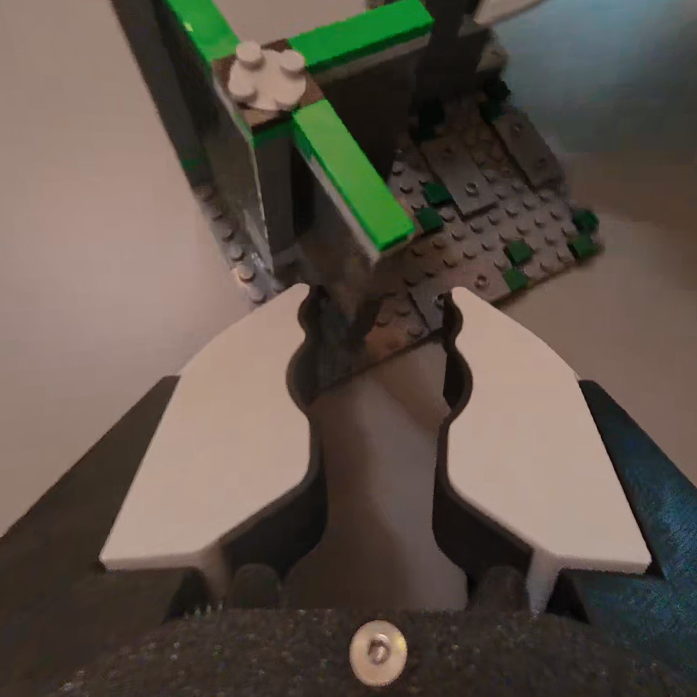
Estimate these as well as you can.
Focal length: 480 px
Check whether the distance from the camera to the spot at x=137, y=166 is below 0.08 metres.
No.
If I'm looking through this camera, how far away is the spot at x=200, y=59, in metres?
Looks like 0.10 metres.
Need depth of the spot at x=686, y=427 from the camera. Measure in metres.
The spot at x=686, y=427 sits about 0.16 metres away.
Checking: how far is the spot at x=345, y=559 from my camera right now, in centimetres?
About 14 centimetres.
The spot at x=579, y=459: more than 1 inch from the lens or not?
Yes.
